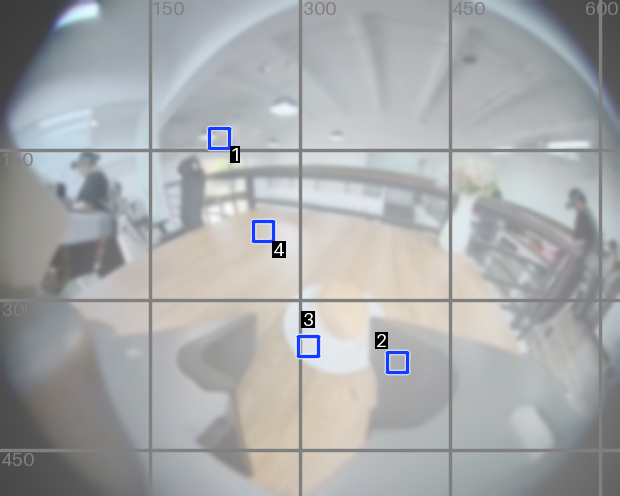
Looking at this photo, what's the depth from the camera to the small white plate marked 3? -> approximately 17.0 cm
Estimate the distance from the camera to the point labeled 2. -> approximately 4.2 cm
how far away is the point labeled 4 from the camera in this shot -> approximately 50.8 cm
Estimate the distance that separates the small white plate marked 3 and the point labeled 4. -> approximately 42.1 cm
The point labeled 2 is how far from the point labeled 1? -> approximately 631.3 cm
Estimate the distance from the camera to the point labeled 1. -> approximately 389.0 cm
